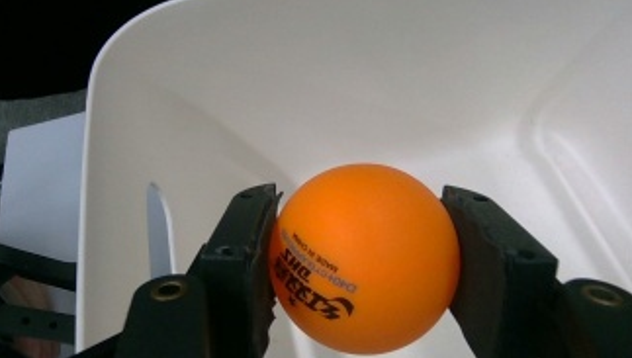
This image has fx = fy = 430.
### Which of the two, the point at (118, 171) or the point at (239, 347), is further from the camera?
The point at (118, 171).

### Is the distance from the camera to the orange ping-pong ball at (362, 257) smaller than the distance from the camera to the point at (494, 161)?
Yes.

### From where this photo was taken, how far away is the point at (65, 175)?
300 millimeters.

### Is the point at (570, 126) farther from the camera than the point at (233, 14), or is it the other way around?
The point at (570, 126).

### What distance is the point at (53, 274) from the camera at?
163 millimeters.

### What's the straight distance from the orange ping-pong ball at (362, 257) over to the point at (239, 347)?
23 millimeters.

